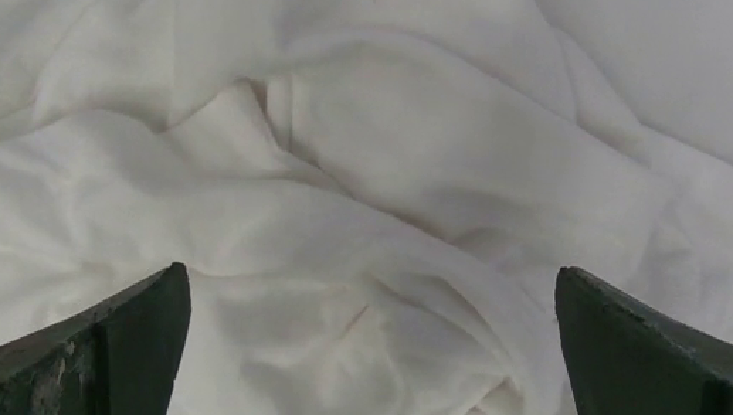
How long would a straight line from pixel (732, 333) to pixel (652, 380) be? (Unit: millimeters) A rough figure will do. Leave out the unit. 174
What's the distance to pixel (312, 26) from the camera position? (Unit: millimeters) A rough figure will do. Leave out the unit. 220
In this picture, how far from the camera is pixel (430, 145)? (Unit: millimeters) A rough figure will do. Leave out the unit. 219
